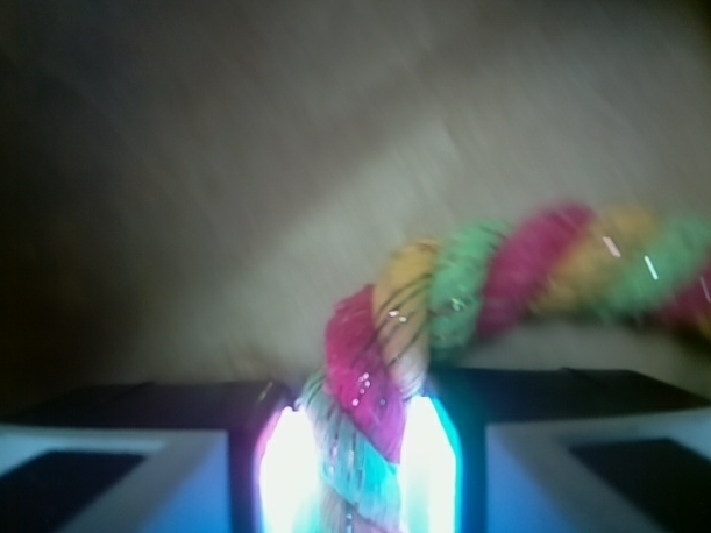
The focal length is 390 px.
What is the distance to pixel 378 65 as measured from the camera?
7.4 centimetres

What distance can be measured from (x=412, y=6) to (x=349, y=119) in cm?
2.7

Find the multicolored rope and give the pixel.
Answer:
(453, 303)

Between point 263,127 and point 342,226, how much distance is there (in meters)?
0.03

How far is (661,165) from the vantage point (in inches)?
2.61

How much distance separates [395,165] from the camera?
0.07m

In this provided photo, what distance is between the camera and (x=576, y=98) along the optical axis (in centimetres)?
7.0

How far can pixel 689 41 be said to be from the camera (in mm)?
69

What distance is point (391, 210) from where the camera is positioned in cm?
7.0

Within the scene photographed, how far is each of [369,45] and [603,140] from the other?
0.155 ft

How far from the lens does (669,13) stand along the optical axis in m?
0.07

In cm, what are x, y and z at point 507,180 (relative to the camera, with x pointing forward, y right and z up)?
(6.9, 2.7, 1.5)

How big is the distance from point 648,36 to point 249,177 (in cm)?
8.3

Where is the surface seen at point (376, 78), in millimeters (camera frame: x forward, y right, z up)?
(74, 4, 36)

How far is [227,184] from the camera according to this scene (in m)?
0.07
